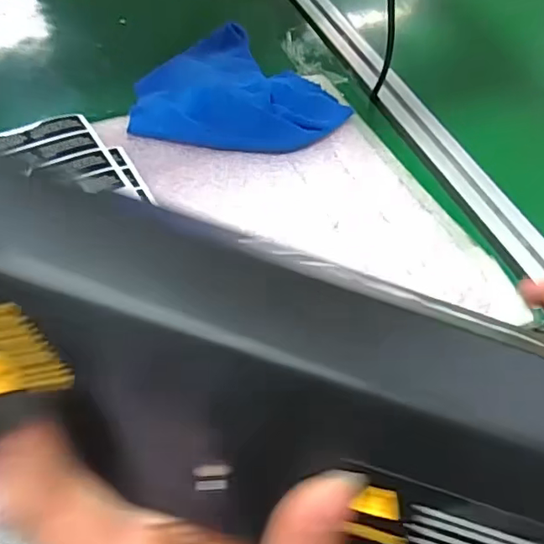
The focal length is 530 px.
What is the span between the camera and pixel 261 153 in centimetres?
50.0

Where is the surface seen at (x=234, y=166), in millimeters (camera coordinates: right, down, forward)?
(-34, -96, 489)

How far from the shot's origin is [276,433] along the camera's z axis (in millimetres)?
142

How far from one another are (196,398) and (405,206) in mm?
372

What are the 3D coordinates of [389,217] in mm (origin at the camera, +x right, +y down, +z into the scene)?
(103, -47, 467)

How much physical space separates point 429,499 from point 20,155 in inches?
16.84

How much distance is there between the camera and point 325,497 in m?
0.143

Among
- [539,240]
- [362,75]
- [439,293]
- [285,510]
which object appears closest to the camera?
[285,510]

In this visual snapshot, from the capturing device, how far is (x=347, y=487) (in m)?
0.145

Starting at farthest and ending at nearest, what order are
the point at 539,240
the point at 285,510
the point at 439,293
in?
the point at 539,240 → the point at 439,293 → the point at 285,510

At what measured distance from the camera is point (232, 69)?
0.536 metres

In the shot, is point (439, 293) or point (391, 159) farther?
point (391, 159)

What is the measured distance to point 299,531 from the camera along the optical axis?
0.139 meters

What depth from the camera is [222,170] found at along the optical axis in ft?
1.593

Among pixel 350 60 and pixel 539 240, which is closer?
pixel 539 240

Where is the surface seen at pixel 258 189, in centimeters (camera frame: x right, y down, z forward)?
(-1.2, -7.4, 47.6)

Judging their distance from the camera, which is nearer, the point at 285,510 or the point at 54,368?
the point at 54,368

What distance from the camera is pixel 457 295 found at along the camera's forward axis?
427 mm

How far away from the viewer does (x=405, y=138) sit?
0.551 m

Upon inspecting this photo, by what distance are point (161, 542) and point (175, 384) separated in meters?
0.043

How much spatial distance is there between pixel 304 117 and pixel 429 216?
0.149 m

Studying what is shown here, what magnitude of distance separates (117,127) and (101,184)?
0.084 meters

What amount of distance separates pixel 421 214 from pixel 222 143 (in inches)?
7.64
